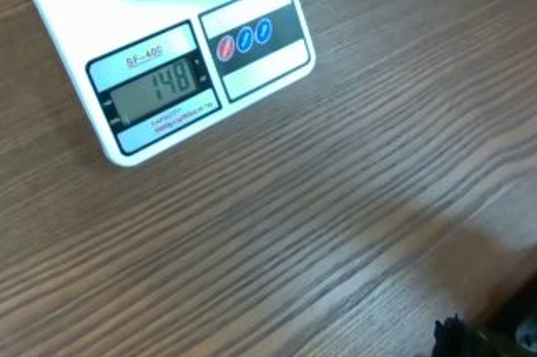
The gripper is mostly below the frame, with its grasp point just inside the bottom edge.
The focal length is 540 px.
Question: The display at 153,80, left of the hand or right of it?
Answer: left

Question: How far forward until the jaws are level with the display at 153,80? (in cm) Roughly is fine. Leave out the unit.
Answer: 21

